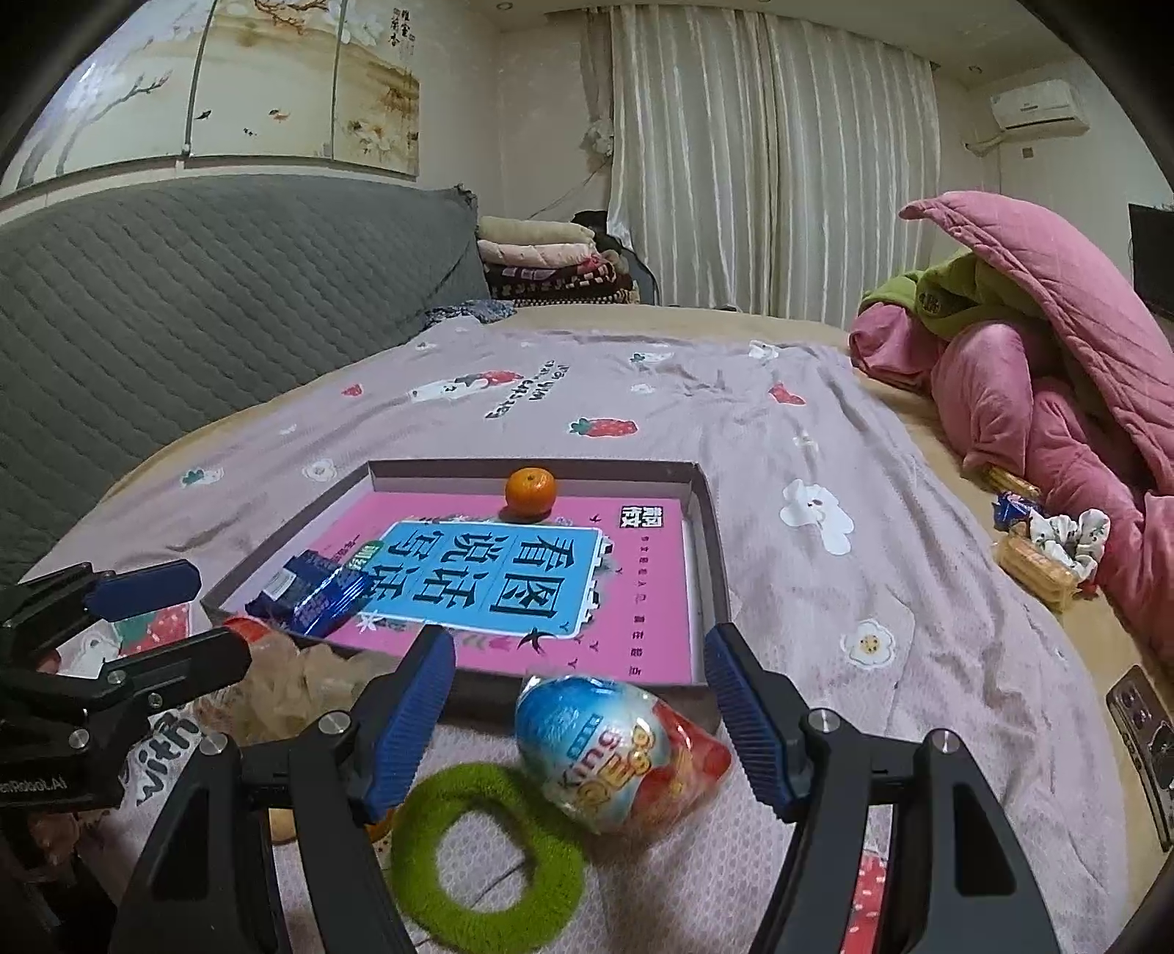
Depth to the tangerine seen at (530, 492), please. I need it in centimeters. It's 32.6 centimeters away.
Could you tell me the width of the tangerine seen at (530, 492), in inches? That'd be about 1.5 inches.
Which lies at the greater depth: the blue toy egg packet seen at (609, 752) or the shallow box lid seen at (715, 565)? The more distant is the shallow box lid.
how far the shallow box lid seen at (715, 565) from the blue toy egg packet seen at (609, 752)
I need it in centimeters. Looks like 14.0 centimeters.
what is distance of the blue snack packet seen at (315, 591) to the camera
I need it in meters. 0.218 meters, roughly.
